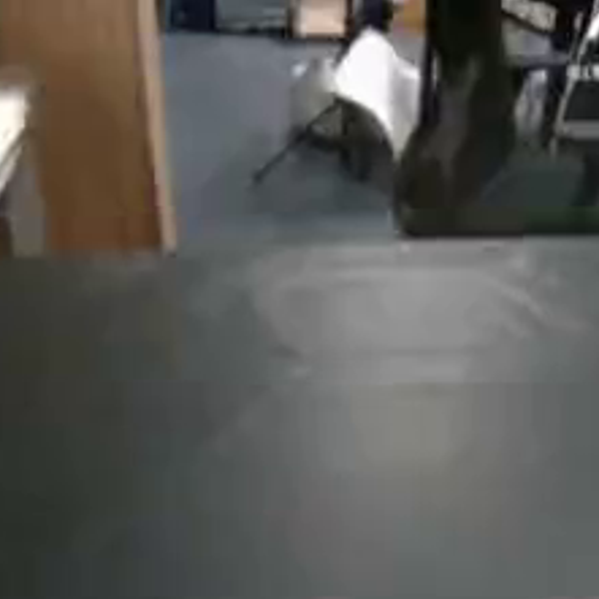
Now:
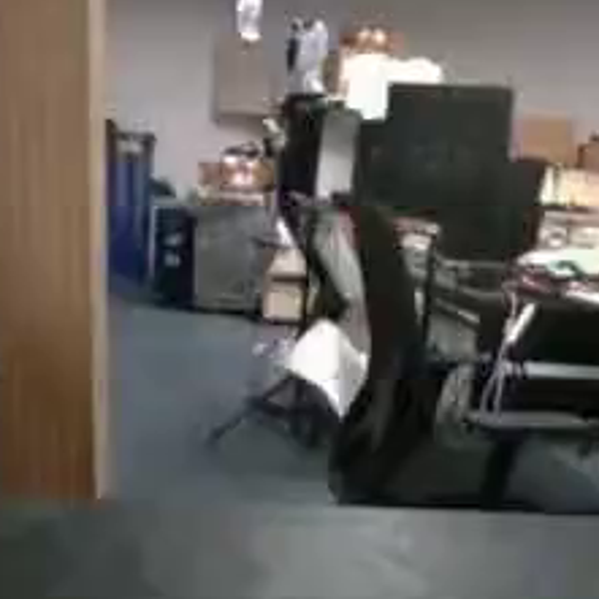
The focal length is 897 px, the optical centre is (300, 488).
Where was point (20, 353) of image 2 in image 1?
[56, 93]
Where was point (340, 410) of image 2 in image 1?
[395, 135]
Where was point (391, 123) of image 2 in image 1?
out of view
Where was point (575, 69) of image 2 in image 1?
out of view
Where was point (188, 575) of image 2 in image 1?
[312, 330]
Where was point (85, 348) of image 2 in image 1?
[133, 75]
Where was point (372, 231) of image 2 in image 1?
out of view
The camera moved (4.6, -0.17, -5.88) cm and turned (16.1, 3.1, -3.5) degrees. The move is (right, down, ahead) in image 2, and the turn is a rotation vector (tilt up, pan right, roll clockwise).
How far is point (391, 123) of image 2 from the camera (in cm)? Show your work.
Same point in image 1: out of view, so can't triangulate
Depth: about 231.8 cm
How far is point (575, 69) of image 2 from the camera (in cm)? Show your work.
Same point in image 1: out of view, so can't triangulate
Depth: about 570.1 cm
